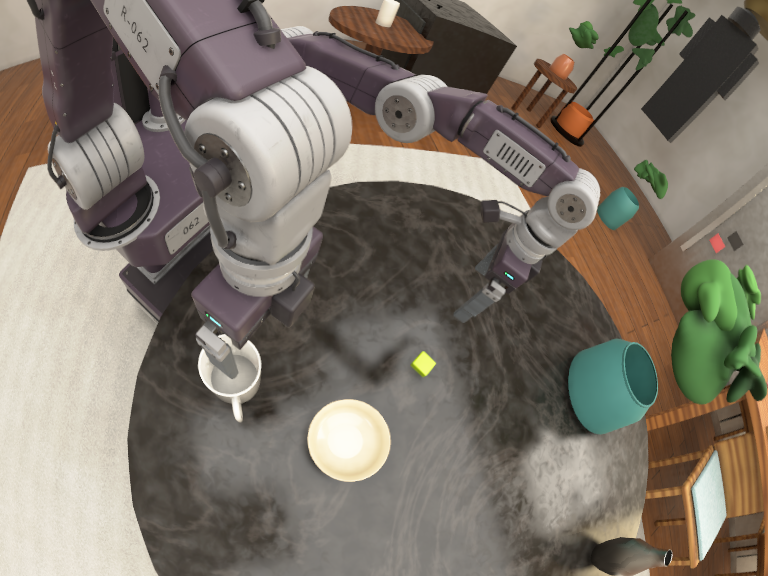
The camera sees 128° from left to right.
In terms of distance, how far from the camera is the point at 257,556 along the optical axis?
0.446 m

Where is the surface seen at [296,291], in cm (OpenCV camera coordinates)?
(-6.7, 0.3, 26.0)

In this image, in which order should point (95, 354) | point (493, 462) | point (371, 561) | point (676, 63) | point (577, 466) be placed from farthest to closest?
point (676, 63)
point (95, 354)
point (577, 466)
point (493, 462)
point (371, 561)

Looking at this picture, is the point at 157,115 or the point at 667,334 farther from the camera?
the point at 667,334

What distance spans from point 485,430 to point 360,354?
12.91 inches

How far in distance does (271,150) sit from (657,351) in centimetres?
265.0

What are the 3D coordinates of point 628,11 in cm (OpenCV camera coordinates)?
(270.5, -305.9, 223.3)

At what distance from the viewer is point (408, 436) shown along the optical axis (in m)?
0.643

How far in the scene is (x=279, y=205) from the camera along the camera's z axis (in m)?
0.145

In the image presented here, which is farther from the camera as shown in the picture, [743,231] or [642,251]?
[642,251]

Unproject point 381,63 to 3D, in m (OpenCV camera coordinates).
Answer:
(-0.004, -0.331, 0.435)

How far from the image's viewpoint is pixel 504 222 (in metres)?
1.051

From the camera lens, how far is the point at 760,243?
4.544 ft

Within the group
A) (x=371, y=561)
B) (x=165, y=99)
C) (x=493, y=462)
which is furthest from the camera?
(x=493, y=462)

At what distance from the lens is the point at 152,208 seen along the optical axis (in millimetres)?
408

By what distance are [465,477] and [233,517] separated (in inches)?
18.26

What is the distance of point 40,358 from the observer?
756mm

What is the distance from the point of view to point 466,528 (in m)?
0.579

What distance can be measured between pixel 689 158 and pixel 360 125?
3.504m

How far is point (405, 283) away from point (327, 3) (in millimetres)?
2609

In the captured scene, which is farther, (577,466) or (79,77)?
(577,466)

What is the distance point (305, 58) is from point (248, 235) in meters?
0.427

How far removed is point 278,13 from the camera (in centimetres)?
202.0
